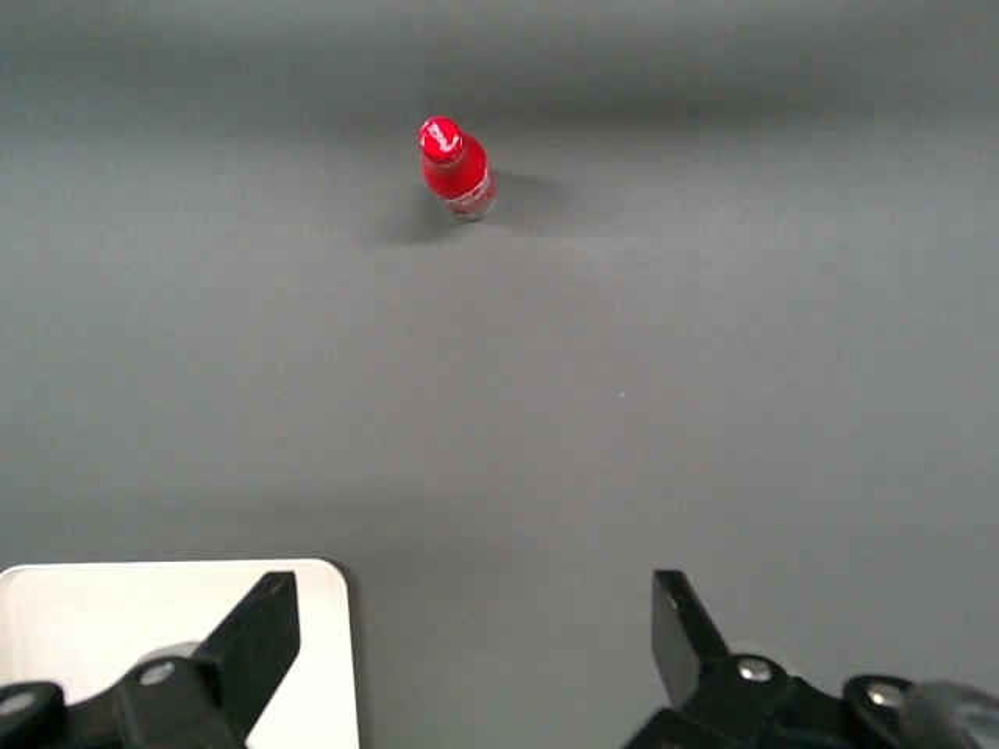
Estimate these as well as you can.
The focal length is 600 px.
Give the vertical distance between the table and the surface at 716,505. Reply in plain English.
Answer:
The surface at 716,505 is 0.0 centimetres above the table.
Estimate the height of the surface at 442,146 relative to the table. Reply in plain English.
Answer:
Relative to the table, the height of the surface at 442,146 is 16.1 centimetres.
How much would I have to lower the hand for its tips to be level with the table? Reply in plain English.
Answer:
The tool tip's height over the table is 43.9 centimetres.
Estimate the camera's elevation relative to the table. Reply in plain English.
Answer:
The lens's height over the table is 58.8 centimetres.
